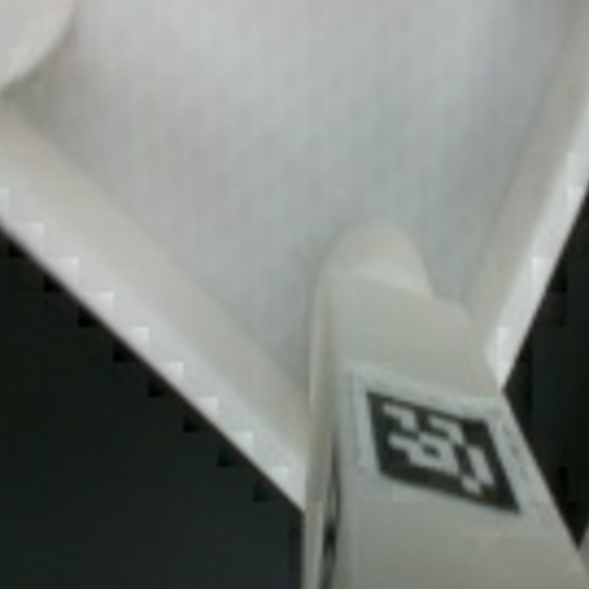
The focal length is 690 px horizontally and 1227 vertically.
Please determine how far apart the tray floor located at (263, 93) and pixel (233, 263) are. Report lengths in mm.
~26 mm

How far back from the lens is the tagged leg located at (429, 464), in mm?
~91 mm

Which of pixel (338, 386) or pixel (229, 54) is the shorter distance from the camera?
pixel (338, 386)

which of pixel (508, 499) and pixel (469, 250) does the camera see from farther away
pixel (469, 250)

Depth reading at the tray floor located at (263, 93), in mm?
~176 mm

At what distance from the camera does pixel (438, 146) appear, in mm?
~177 mm

